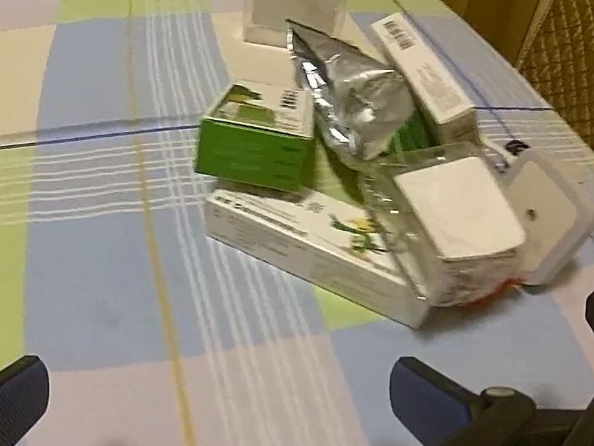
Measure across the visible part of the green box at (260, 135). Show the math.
True size ≈ 5.6 cm
Endpoints: (199, 129), (314, 142)
Size in the image = √((314 − 199)² + (142 − 129)²) = 116 px
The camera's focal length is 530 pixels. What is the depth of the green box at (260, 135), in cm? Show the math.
Depth = focal length × true size / size in the image = 530 × 5.6 / 116 = 25.6 cm
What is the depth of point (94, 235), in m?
0.28
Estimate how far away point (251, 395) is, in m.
0.22
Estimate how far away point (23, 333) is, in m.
0.24
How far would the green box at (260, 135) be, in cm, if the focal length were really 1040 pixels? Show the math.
Depth = focal length × true size / size in the image = 1040 × 5.6 / 116 = 50.2 cm
